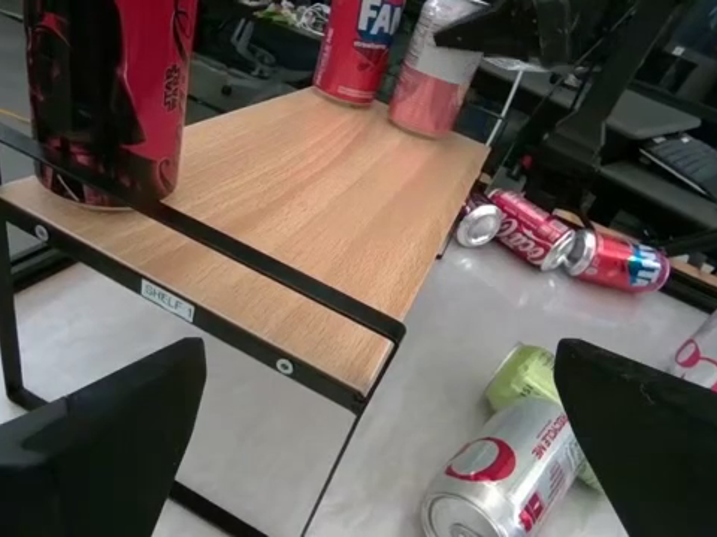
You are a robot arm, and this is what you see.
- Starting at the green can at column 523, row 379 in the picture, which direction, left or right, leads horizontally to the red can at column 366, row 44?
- left
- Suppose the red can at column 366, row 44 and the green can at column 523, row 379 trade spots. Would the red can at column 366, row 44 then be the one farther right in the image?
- yes
